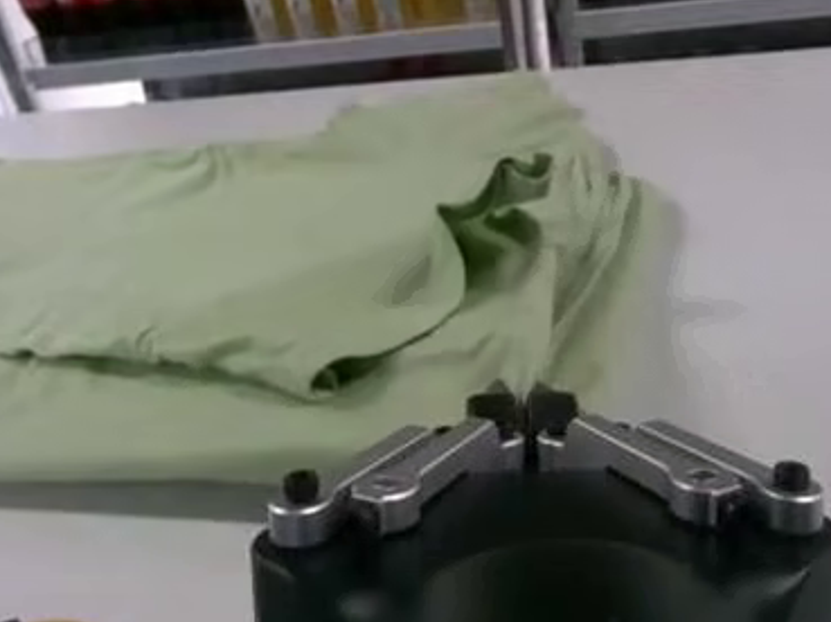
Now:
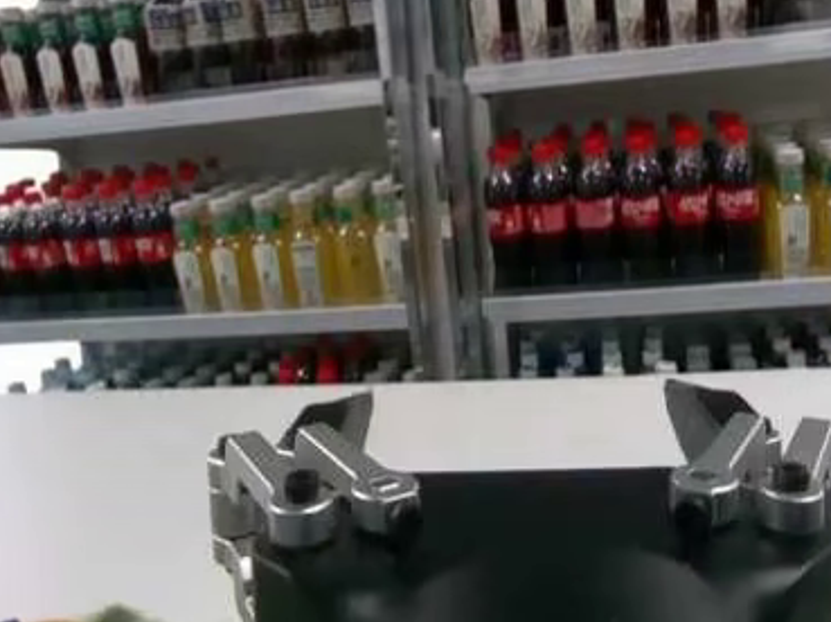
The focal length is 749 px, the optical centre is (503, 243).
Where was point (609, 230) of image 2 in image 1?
out of view
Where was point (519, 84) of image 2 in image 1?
out of view
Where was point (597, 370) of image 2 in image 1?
hidden
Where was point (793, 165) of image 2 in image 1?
out of view
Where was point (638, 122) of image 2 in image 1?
out of view
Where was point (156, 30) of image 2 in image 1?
out of view
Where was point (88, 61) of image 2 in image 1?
out of view
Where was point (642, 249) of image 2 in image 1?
out of view
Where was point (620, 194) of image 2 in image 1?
out of view
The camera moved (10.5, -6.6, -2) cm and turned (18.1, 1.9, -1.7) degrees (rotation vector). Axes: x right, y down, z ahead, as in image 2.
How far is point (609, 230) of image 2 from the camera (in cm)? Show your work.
Same point in image 1: out of view, so can't triangulate
Estimated depth ≈ 115.7 cm
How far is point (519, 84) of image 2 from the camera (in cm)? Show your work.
Same point in image 1: out of view, so can't triangulate
Estimated depth ≈ 113.4 cm
